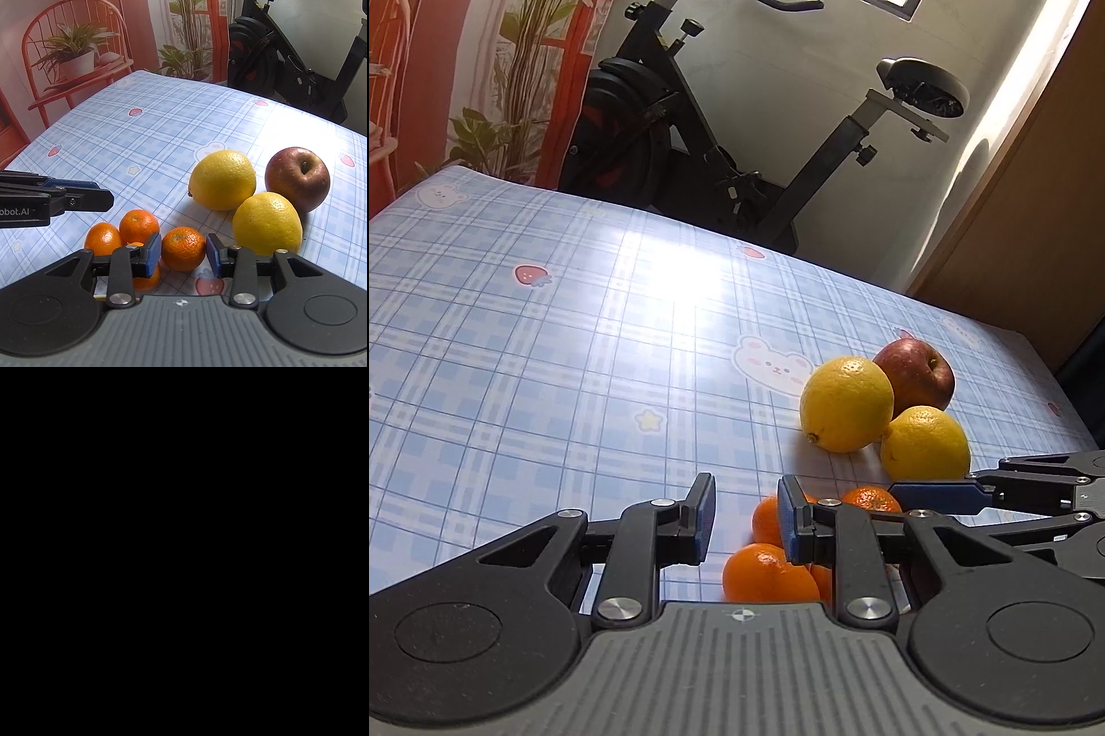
1. Let me know the depth of the lemons located at (846, 401).
Options: 231 mm | 48 mm | 22 mm | 105 mm
231 mm
2. How far is the mandarins located at (770, 574) from me, looking through this camera?
Options: 105 mm | 156 mm
156 mm
3. distance from camera to the point at (581, 184)?
Options: 672 mm | 1043 mm | 279 mm | 433 mm
1043 mm
4. Find the depth of the apple located at (918, 373).
Options: 268 mm | 134 mm
268 mm
5. What's the z-distance of the exercise bike located at (693, 118) from the camera?
Options: 2774 mm | 1574 mm | 4888 mm | 893 mm
893 mm
6. How far does the camera sit from the wooden door located at (1063, 198)?
Options: 470 mm | 220 mm | 1006 mm
470 mm
